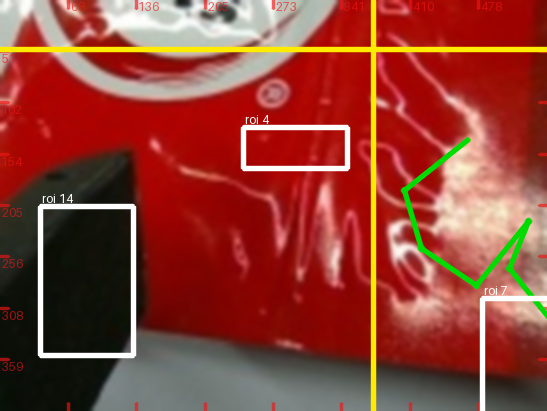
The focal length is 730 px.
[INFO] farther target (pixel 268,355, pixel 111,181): Pixel 268,355
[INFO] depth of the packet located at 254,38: 4.9 inches
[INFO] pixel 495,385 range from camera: 4.1 inches
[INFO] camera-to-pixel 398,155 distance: 4.3 inches
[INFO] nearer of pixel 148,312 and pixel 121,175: Pixel 121,175
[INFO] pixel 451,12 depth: 4.5 inches
